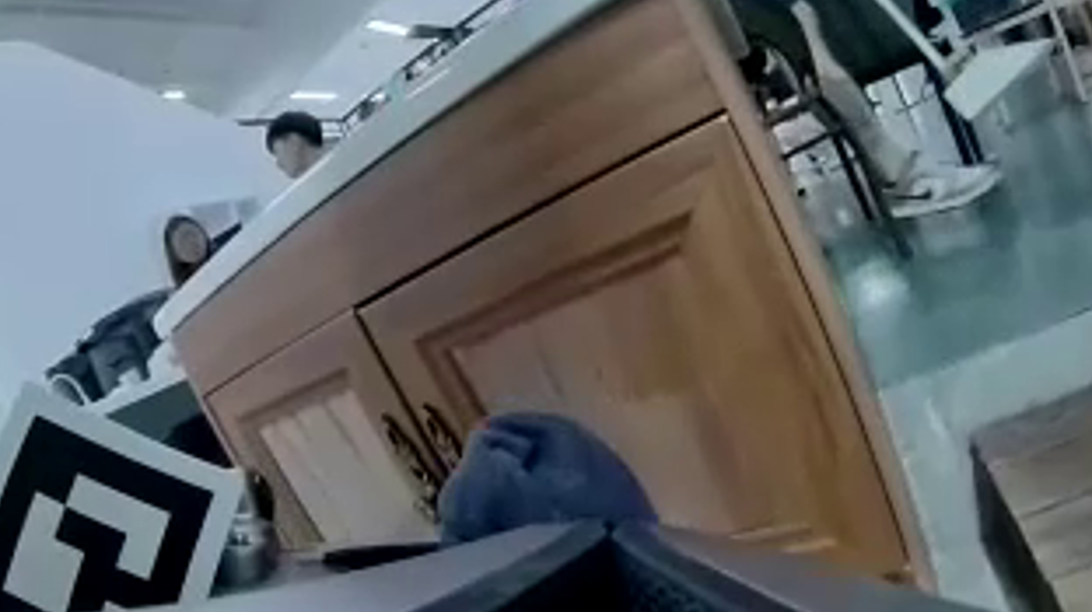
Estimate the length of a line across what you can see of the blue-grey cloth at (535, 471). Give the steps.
Actual size ≈ 6.9 cm
Edge pixels: (446, 483), (623, 461)
Size in the image = √((623 − 446)² + (483 − 461)²) = 178 px
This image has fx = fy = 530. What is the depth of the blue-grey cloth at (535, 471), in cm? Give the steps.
Depth = focal length × actual size ÷ size in the image = 530 × 6.9 ÷ 178 = 20.5 cm
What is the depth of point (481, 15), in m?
6.14
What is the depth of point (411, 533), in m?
0.39
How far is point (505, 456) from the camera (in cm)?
18.8
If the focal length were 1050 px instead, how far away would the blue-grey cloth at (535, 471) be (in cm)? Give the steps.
Depth = focal length × actual size ÷ size in the image = 1050 × 6.9 ÷ 178 = 40.7 cm
